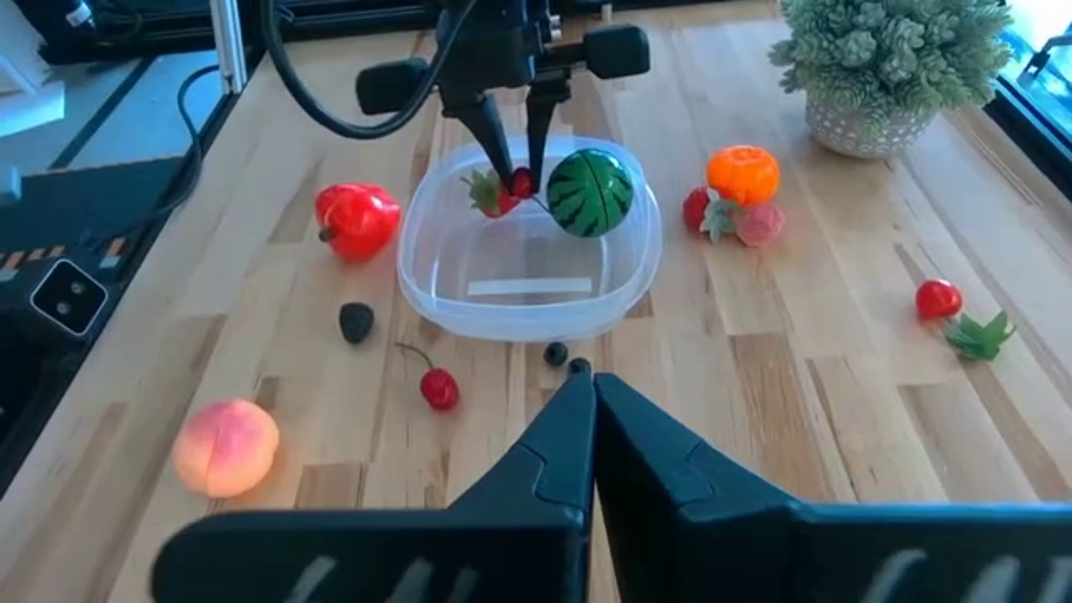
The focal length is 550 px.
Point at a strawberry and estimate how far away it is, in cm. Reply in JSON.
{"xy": [700, 211], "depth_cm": 40.9}
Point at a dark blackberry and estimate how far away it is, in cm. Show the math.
Position in the image: (357, 322)
Endpoints: (356, 302), (356, 344)
Span in pixels = 344 − 302 = 42 px
Real span ≈ 2.9 cm
Distance = focal length × real span / span in pixels = 550 × 2.9 / 42 = 38.0 cm
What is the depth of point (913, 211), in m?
0.42
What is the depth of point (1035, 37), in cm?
230.9
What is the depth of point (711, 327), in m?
0.36
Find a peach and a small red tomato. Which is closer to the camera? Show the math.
Peach: pixel (225, 444), depth ≈ 29.3 cm
Small red tomato: pixel (938, 300), depth ≈ 34.4 cm
Compare the depths: 29.3 < 34.4
Closer to the camera: peach
